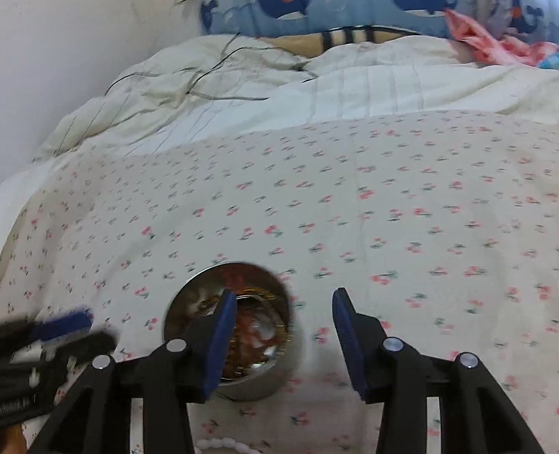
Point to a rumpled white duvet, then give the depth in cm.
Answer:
(326, 88), 48.5 cm

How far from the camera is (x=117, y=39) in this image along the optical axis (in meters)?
0.663

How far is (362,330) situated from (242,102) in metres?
0.597

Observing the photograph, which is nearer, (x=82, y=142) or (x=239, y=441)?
(x=239, y=441)

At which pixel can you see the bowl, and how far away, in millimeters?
(284,368), 150 millimeters

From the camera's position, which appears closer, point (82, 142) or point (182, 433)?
point (182, 433)

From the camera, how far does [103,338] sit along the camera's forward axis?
0.125m

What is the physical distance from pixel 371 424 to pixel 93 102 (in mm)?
864

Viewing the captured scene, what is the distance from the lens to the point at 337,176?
0.305m

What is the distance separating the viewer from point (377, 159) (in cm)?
30.7

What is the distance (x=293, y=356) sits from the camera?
0.515 feet

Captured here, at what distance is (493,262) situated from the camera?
0.164 meters

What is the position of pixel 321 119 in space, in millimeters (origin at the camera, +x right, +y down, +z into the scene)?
(79, -202, 456)

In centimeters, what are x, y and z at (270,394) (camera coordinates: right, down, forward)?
(-0.7, 11.8, 15.7)

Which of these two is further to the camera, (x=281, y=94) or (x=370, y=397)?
(x=281, y=94)

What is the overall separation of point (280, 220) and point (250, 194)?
2.52 inches

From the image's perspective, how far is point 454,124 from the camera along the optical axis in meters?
0.313

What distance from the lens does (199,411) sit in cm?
15.2

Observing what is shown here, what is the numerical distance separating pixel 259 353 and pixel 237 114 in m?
0.488
